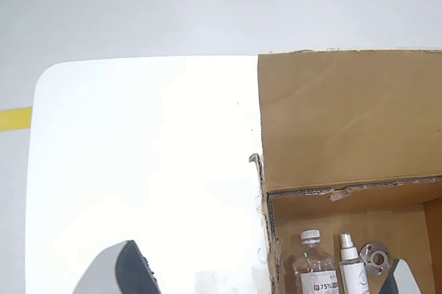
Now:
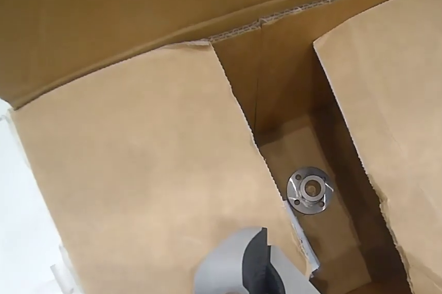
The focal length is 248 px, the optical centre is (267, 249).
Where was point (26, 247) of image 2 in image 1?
[171, 245]
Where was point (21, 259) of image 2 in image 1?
[165, 252]
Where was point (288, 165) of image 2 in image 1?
[360, 236]
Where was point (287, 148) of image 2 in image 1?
[362, 225]
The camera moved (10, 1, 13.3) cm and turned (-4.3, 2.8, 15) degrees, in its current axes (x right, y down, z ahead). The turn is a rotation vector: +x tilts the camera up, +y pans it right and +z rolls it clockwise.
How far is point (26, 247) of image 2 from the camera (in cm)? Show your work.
Same point in image 1: (171, 245)
Lens distortion: too large to triangulate
Depth ≈ 27.2 cm
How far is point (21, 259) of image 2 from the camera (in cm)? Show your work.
Same point in image 1: (165, 252)
Lens distortion: too large to triangulate
Depth ≈ 27.2 cm
